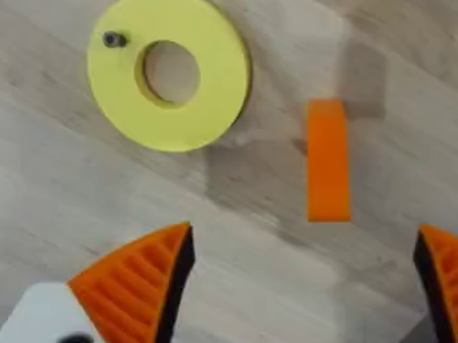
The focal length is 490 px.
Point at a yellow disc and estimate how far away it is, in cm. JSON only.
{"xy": [169, 69], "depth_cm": 28.4}
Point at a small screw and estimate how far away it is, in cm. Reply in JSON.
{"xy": [110, 38], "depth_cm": 25.6}
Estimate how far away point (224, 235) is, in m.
0.328
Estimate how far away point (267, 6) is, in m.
0.271
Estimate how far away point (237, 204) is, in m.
0.319
